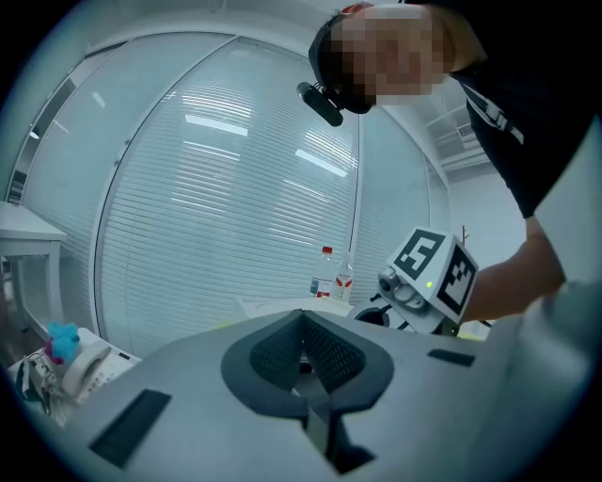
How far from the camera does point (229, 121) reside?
1.494 ft

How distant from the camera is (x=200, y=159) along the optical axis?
1.381ft

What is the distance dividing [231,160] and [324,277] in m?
0.542

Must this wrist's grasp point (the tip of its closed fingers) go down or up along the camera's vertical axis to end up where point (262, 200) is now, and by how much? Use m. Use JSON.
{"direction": "up", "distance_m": 0.208}

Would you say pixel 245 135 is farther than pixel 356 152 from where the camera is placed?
No

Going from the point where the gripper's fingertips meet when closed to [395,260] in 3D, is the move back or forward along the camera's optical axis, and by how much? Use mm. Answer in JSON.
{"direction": "forward", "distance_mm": 50}

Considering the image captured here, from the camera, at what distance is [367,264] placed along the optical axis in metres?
0.746

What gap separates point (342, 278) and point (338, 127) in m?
0.836

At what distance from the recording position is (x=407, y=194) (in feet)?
3.215

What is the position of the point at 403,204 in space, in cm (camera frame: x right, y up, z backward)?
(78.7, 28.0, -93.9)

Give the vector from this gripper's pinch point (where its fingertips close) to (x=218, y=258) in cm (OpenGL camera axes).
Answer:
(-30.3, -0.8, -34.8)

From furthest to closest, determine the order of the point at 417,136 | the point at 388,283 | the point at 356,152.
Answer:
the point at 417,136
the point at 356,152
the point at 388,283

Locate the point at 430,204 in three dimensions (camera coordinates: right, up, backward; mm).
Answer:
(1400, 397, -1208)

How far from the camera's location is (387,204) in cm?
84.1

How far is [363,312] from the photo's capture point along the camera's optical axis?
0.174m

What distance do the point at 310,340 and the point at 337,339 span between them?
3.5cm

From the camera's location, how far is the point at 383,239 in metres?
0.810

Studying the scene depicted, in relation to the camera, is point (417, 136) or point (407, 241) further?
point (417, 136)

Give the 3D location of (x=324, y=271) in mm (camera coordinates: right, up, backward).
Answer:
(68, -95, -430)

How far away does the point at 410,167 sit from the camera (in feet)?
3.457

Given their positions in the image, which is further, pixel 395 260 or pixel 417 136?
pixel 417 136

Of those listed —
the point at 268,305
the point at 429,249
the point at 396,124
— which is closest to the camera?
the point at 429,249

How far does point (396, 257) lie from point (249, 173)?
548 mm

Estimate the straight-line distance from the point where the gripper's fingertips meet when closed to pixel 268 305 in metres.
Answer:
0.183

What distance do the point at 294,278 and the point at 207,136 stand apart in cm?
68.2

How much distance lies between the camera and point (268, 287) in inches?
20.94

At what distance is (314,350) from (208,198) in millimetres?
545
